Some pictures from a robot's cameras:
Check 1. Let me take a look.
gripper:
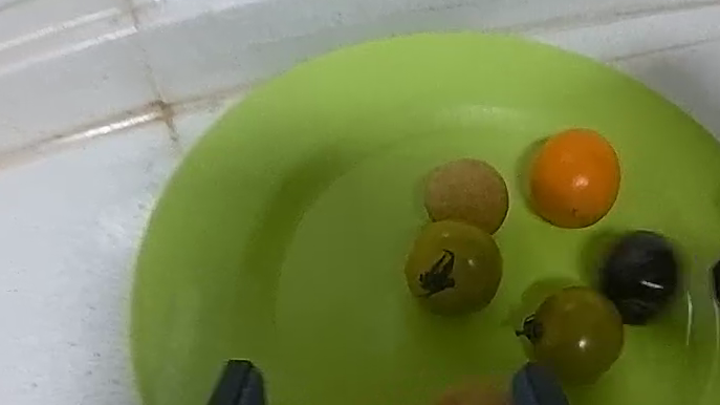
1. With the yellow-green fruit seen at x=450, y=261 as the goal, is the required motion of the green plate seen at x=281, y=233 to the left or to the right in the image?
right
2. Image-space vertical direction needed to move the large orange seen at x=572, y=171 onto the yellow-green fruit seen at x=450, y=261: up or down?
down
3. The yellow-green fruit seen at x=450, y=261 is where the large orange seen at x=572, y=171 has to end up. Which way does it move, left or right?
left
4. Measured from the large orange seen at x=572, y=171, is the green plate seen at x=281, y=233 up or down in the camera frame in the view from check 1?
down
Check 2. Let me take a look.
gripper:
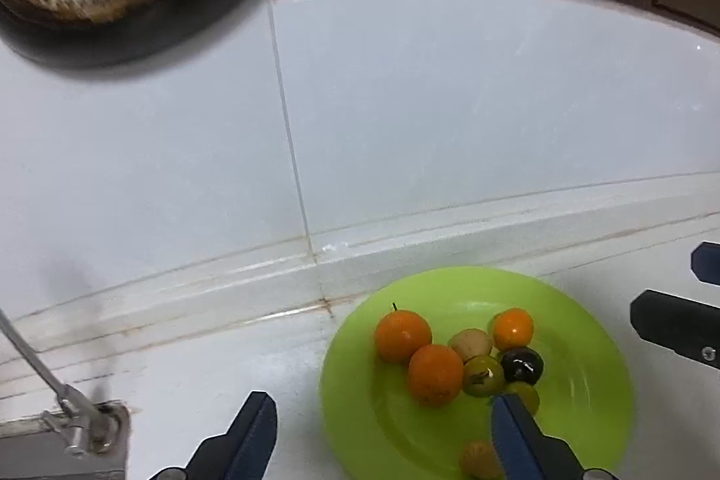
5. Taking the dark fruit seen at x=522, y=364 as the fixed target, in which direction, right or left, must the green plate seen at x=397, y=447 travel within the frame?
right
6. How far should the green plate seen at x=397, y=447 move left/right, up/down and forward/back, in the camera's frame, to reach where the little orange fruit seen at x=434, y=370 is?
2.3 cm right, 4.9 cm up, 0.5 cm forward
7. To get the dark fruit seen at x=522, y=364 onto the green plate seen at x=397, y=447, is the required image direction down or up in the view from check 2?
down
